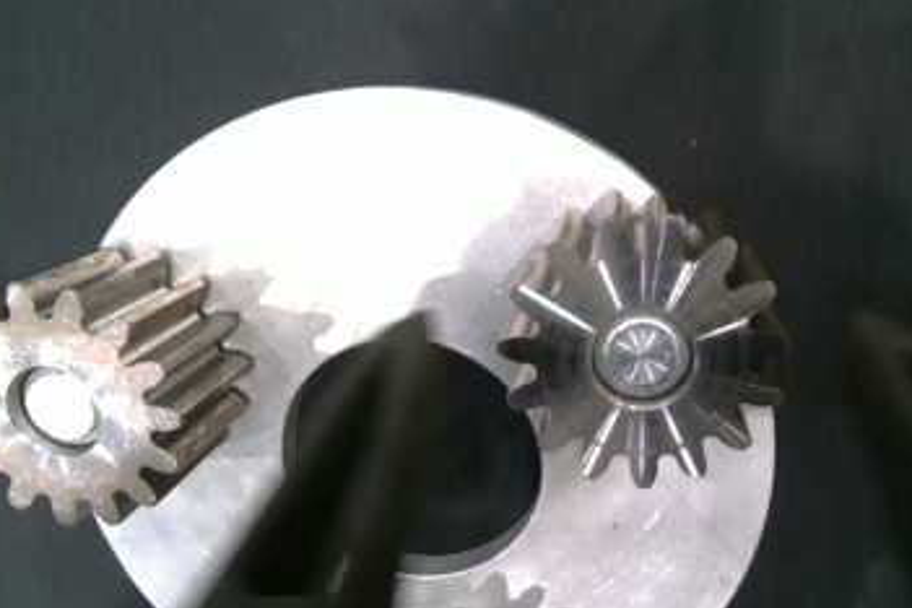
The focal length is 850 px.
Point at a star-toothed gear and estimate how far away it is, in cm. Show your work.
Location: (92, 378)
Opposite edges: (50, 271), (135, 505)
Span in pixels = sqrt((135 - 50)^2 + (505 - 271)^2) = 249 px
Actual span ≈ 4.0 cm
Depth = focal length * actual span / span in pixels = 850 * 4.0 / 249 = 13.7 cm
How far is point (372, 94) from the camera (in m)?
0.136
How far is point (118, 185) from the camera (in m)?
0.153
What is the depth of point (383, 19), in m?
0.140
